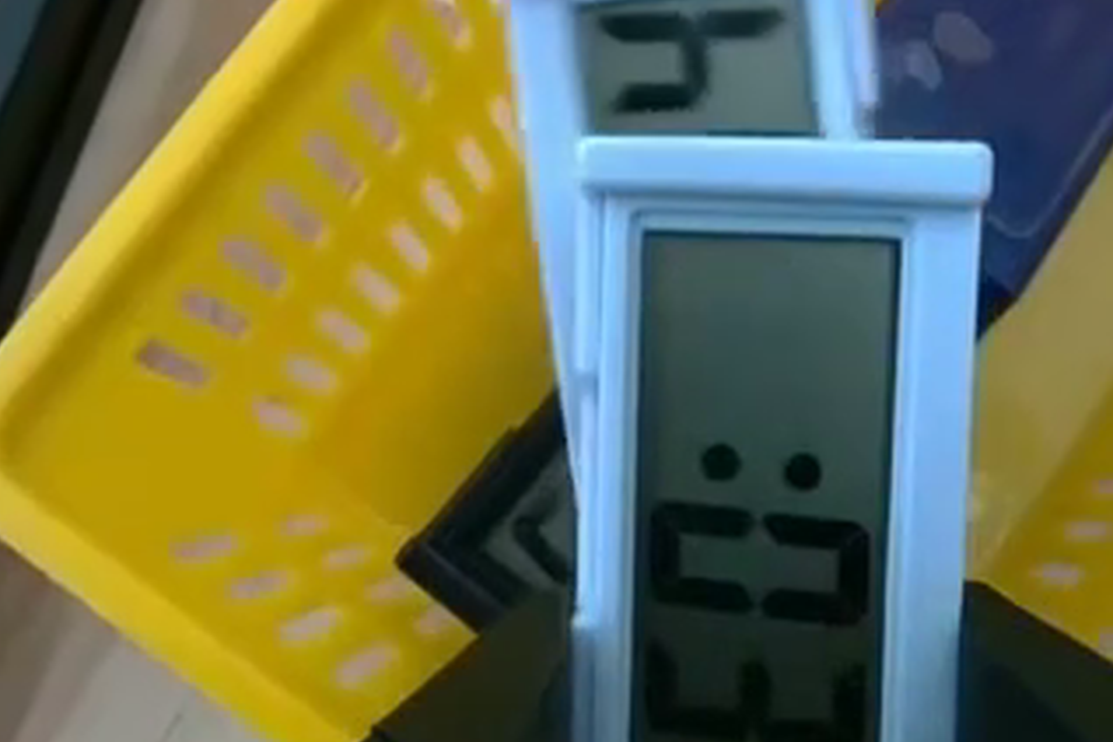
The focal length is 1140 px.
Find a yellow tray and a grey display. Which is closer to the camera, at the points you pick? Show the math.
Yellow tray: at (274, 358), depth ≈ 12.7 cm
Grey display: at (771, 306), depth ≈ 8.9 cm
Depths: 8.9 < 12.7
Answer: grey display
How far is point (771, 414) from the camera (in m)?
0.090
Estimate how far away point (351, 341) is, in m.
0.138
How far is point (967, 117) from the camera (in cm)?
13.2
